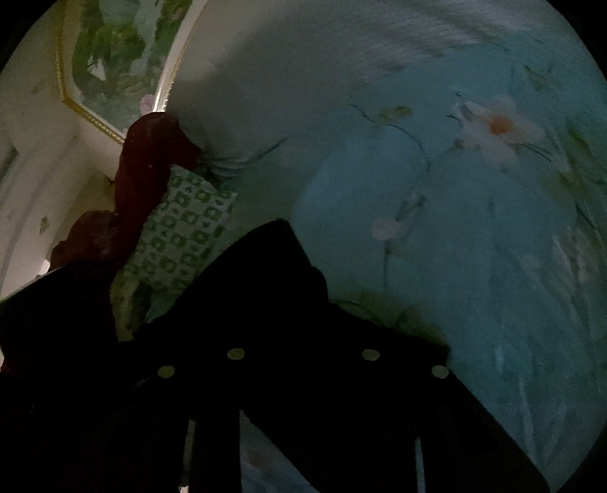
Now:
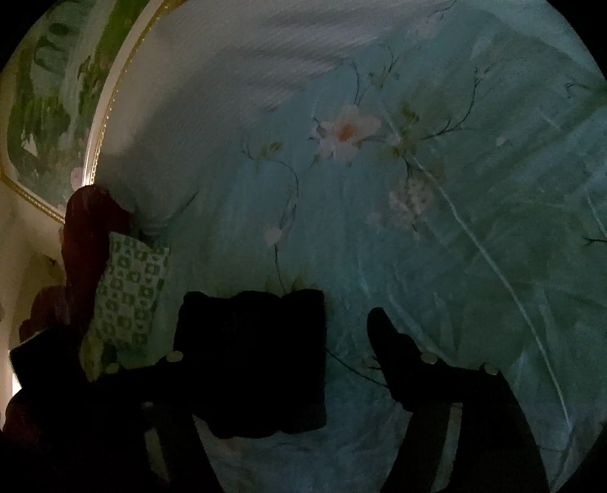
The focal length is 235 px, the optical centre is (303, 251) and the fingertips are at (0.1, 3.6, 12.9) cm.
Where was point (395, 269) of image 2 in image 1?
[538, 349]
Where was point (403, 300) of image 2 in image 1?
[532, 393]
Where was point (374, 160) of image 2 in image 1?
[536, 179]
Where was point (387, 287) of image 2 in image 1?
[522, 369]
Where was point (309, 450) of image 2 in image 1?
out of view
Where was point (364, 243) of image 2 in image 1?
[514, 294]
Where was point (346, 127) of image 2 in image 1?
[499, 118]
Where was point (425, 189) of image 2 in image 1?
[591, 253]
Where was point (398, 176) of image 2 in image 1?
[565, 218]
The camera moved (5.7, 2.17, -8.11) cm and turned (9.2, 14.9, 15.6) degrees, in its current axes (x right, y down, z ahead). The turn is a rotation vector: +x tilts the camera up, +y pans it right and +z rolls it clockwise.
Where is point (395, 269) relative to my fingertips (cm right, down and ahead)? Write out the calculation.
Same point in image 1: (538, 349)
Lens distortion: too large to triangulate
Depth by eye ≈ 19.1 cm
Right of the camera ≈ 8.0 cm
Down from the camera ≈ 1.6 cm
Offset = (right, down, depth) - fingertips = (8.0, 1.6, 19.1) - (0.1, 3.6, 12.9) = (7.9, -2.0, 6.2) cm
Between the fingers? no
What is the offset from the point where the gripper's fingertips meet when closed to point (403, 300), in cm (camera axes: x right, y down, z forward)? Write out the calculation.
Same point in image 1: (532, 393)
Lens distortion: too large to triangulate
Depth by eye ≈ 17.6 cm
Right of the camera ≈ 8.2 cm
Down from the camera ≈ 4.0 cm
Offset = (right, down, depth) - fingertips = (8.2, 4.0, 17.6) - (0.1, 3.6, 12.9) = (8.1, 0.4, 4.7) cm
Between the fingers? no
